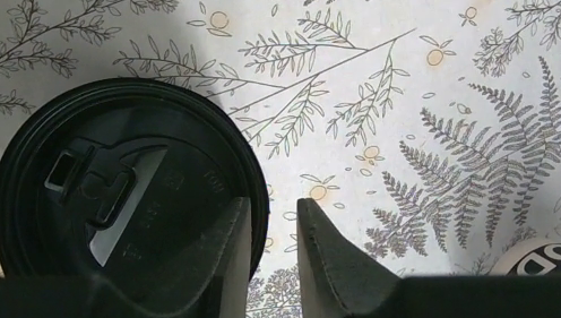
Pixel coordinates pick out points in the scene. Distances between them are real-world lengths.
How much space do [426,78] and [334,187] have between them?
0.234 ft

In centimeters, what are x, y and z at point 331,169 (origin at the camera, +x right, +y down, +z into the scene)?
(2.6, 0.5, 24.4)

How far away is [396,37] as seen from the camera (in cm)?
22.9

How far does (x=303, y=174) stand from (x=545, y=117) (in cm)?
14.3

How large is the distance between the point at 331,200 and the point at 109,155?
11.7cm

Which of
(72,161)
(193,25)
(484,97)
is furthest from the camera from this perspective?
(484,97)

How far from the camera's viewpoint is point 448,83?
0.244 meters

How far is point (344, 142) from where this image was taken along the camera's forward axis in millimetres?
240

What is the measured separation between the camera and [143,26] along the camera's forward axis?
19.8 centimetres

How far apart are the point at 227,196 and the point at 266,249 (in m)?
0.070

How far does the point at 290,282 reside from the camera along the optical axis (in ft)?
0.854

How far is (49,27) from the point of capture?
190 mm

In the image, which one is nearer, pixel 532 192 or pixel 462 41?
pixel 462 41

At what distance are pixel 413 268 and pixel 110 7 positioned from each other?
0.684 ft

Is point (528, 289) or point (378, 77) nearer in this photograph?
point (528, 289)

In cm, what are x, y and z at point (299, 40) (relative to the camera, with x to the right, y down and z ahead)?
(0.8, -5.4, 21.7)

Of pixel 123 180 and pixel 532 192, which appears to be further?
pixel 532 192

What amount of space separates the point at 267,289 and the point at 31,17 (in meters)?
0.169

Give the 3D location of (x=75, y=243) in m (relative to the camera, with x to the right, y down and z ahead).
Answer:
(-0.074, 0.031, 0.177)

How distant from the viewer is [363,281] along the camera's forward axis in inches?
3.24

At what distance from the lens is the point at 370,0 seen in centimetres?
22.0

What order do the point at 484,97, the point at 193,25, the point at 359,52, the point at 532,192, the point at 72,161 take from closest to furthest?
the point at 72,161 < the point at 193,25 < the point at 359,52 < the point at 484,97 < the point at 532,192

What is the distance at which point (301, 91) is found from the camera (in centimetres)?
22.6
